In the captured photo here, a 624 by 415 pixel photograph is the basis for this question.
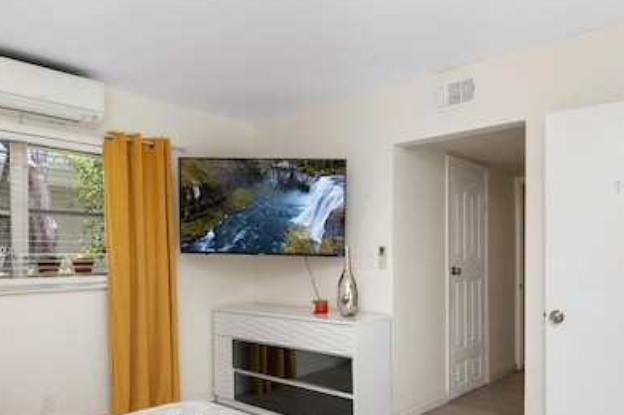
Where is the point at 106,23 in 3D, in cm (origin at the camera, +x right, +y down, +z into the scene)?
(-103, -91, 262)

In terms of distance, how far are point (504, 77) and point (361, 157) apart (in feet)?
3.67

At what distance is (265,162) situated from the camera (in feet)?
12.1

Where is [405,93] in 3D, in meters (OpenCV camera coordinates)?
(0.64, -0.76, 3.47)

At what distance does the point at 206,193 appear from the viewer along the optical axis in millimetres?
3721

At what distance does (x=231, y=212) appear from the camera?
146 inches

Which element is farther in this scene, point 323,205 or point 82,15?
point 323,205

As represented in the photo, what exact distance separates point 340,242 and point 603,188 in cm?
166

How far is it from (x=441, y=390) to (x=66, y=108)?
11.1 ft

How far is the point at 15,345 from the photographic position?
2.98 meters

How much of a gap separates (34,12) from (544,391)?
3.29 metres

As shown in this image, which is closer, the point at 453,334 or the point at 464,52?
the point at 464,52

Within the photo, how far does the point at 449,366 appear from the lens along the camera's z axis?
13.0 ft

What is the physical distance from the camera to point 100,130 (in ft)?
11.6

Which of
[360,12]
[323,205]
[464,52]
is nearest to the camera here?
[360,12]

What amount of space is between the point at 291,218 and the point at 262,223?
22 cm

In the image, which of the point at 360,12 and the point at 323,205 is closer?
the point at 360,12

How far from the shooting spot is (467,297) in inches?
168

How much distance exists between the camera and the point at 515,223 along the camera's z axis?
5.20m

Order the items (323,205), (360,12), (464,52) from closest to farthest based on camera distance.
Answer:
1. (360,12)
2. (464,52)
3. (323,205)

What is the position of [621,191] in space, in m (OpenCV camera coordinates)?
(1.54, -0.07, 2.46)

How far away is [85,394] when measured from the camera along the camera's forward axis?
325cm

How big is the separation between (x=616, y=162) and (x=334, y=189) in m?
1.72
